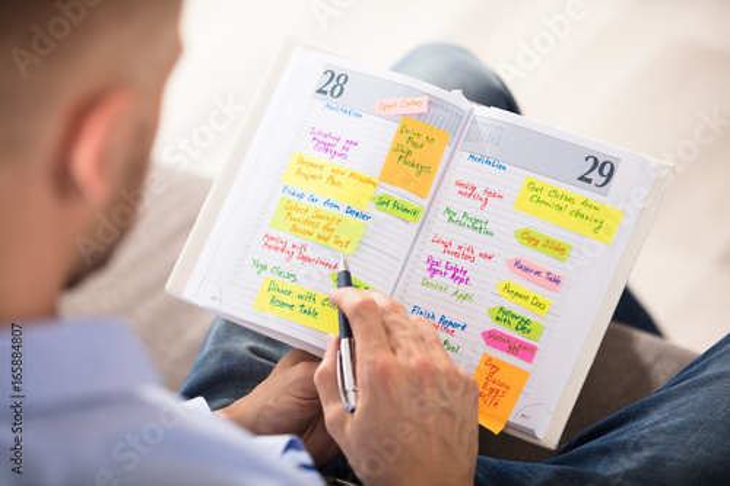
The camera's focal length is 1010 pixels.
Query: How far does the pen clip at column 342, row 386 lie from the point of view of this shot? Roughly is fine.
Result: 63cm
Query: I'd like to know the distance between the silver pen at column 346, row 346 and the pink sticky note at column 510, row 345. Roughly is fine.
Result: 12cm
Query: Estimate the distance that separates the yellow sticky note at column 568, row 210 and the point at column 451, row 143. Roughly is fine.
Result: 9cm
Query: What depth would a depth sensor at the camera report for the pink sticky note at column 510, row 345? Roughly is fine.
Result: 69cm
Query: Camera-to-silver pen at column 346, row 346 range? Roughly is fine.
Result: 64cm
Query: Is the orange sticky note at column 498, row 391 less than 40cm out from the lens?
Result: No
